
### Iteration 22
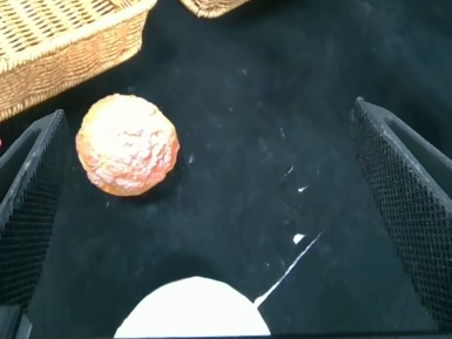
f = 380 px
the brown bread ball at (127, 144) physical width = 72 millimetres.

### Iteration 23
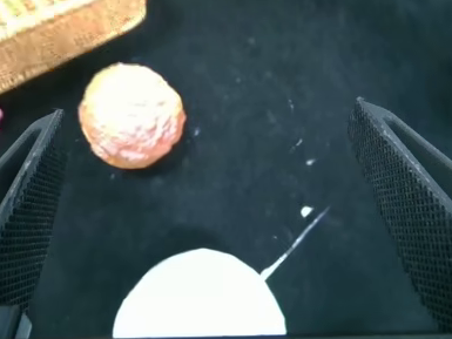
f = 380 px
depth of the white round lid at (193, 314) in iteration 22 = 230 millimetres.
